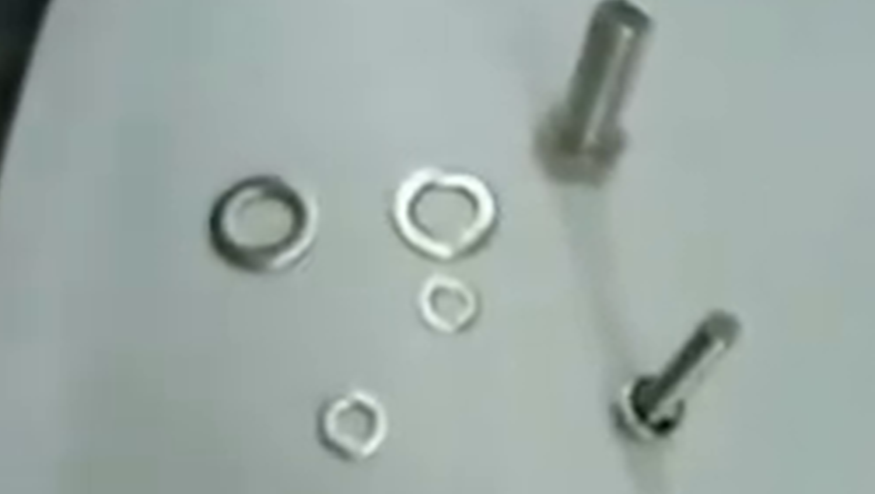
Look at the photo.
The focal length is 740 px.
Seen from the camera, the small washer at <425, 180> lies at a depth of 25.2 centimeters.
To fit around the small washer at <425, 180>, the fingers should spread 3.4 centimeters.
